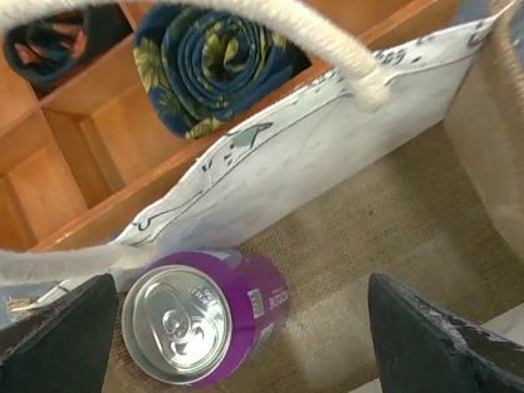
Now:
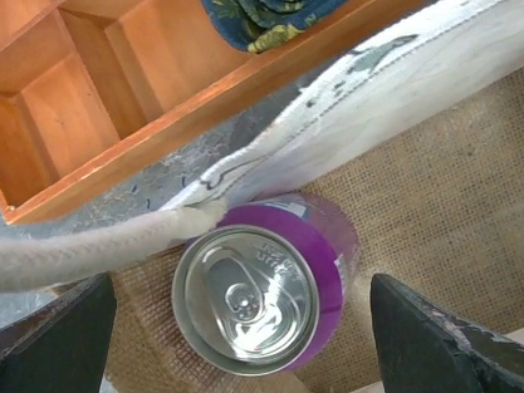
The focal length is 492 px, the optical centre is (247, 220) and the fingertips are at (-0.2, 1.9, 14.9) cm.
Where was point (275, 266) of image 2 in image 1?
[199, 295]
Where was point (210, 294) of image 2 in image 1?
[151, 320]
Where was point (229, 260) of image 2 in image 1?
[165, 292]
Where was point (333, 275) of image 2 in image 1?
[246, 302]
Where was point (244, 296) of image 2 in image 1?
[176, 320]
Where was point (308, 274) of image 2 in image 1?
[223, 299]
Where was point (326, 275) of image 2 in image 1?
[239, 302]
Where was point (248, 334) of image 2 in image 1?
[180, 351]
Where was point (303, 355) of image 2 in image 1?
[224, 366]
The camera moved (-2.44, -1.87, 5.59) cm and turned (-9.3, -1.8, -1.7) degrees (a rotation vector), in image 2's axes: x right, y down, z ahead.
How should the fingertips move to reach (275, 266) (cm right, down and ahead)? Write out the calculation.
In image 1: (199, 295)
Lens distortion: small
With the camera's turn undone = (199, 295) rotated by (9.3, 1.8, 1.7) degrees = (214, 213)
Parallax in x = 214 - 275 = -61 px
Pixels from centre = 214 - 247 = -33 px
Depth = (focal length × move right - pixels from centre × move ahead) / parallax = (492 × (-2.44) - (-33) × 5.59) / (-61) = (-1200.48 - (-184.47)) / (-61) = -1016.01 / (-61) = 16.7 cm
Right of the camera = (x - centre x) × depth / focal length = (275 - 247) × 16.7 / 492 = 1.0 cm
Down from the camera = (y - centre y) × depth / focal length = (266 - 220) × 16.7 / 492 = 1.6 cm
From the fingertips = (right, down, depth) - fingertips = (1.0, 1.6, 16.7) - (-0.2, 1.9, 14.9) = (1.2, -0.3, 1.8) cm
Would the fingertips close on that exact spot? maybe
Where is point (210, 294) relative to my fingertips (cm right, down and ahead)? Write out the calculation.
In image 1: (151, 320)
Lens distortion: small
With the camera's turn undone = (151, 320) rotated by (9.3, 1.8, 1.7) degrees = (167, 236)
Parallax in y = 236 - 294 = -58 px
Pixels from centre = 236 - 220 = 16 px
Depth = (focal length × move down - pixels from centre × move ahead) / parallax = (492 × (-1.87) - 16 × 5.59) / (-58) = (-920.04 - 89.44) / (-58) = -1009.48 / (-58) = 17.4 cm
Right of the camera = (x - centre x) × depth / focal length = (210 - 247) × 17.4 / 492 = -1.3 cm
Down from the camera = (y - centre y) × depth / focal length = (294 - 220) × 17.4 / 492 = 2.6 cm
From the fingertips = (right, down, depth) - fingertips = (-1.3, 2.6, 17.4) - (-0.2, 1.9, 14.9) = (-1.1, 0.7, 2.5) cm
Would the fingertips close on that exact spot? no
